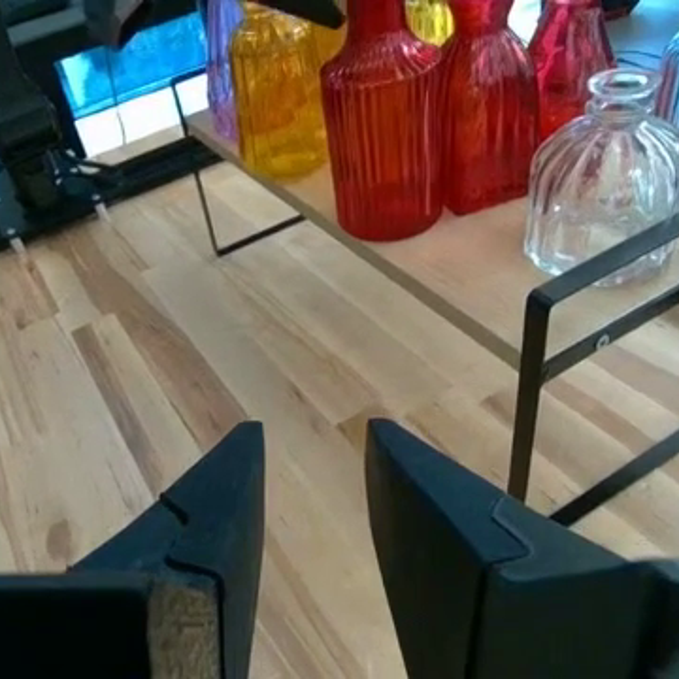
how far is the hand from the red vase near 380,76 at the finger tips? My estimate: 23.3cm.
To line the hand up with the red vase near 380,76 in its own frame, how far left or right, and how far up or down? It's 4.6cm to the right and 7.2cm up in the gripper's frame.
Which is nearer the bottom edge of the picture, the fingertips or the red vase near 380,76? The fingertips are nearer the bottom of the picture than the red vase near 380,76.
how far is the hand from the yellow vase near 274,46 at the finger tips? My estimate: 32.4cm.
